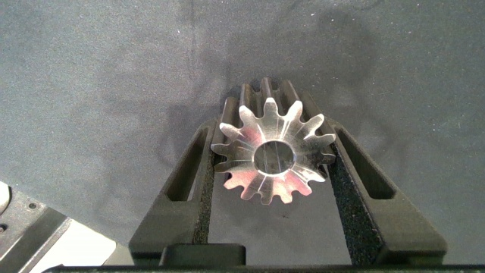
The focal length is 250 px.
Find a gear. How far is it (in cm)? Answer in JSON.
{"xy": [278, 128], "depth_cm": 9.6}
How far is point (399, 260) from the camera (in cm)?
6.3
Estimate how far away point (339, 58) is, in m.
0.119
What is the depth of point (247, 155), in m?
0.101
